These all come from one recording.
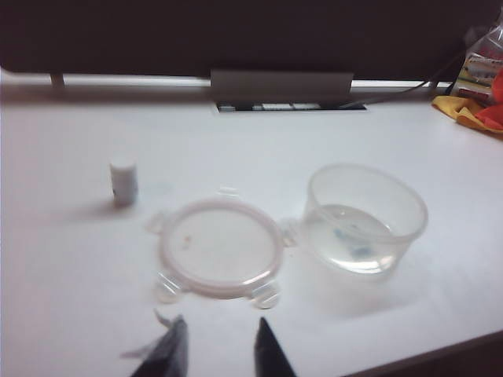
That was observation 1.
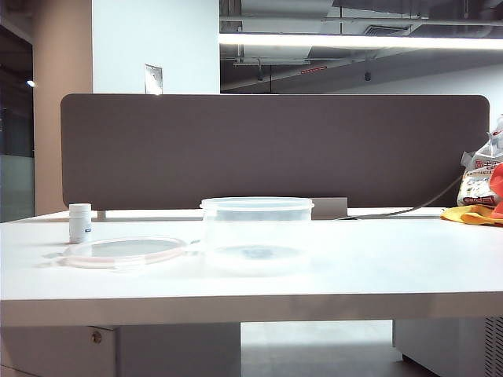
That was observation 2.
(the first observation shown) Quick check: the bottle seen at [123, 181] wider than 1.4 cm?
yep
